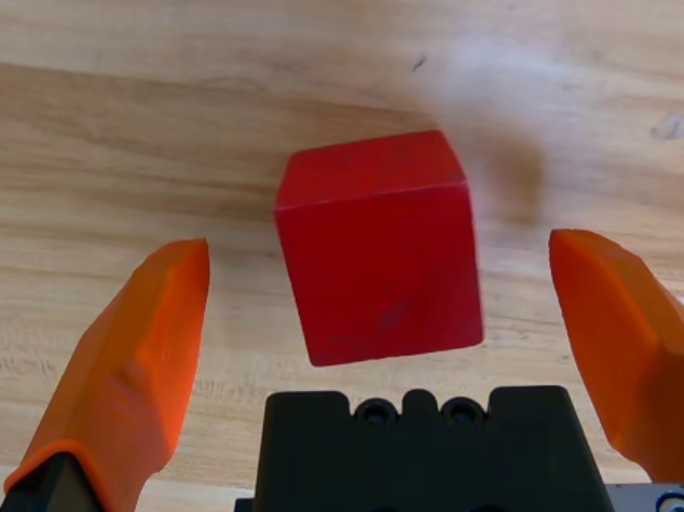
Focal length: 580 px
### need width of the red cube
1.5 in

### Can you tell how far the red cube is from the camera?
4.6 in

